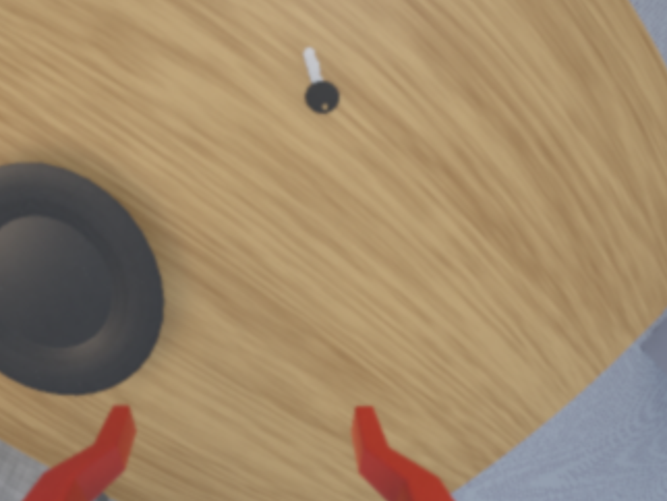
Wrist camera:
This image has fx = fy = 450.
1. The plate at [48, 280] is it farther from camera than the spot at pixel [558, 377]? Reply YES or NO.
NO.
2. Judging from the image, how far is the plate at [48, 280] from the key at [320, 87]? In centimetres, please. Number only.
27.0
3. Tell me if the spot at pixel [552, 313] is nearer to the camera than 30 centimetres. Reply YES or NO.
NO.
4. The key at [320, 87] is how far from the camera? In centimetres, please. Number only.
30.7
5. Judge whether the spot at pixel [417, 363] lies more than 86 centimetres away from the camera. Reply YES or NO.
NO.
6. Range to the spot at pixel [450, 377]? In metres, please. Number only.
0.428
